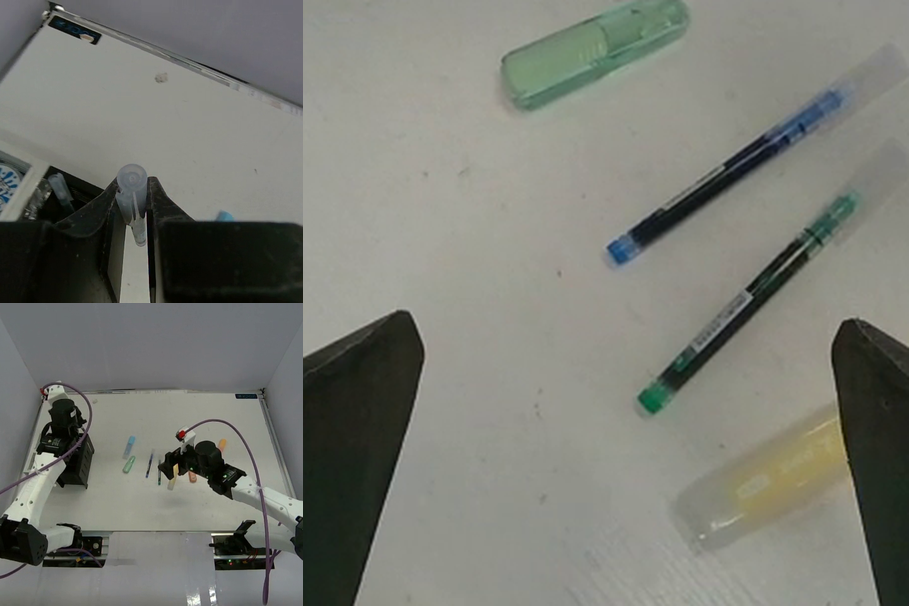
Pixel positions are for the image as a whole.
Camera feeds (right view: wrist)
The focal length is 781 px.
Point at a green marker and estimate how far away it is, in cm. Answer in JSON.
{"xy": [593, 52], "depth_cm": 33.7}
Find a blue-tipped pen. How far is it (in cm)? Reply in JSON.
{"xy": [747, 153], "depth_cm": 31.4}
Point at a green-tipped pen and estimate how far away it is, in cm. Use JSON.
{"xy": [757, 288], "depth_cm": 29.9}
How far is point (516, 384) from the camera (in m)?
0.32
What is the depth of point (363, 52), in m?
0.38
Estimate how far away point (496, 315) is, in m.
0.33
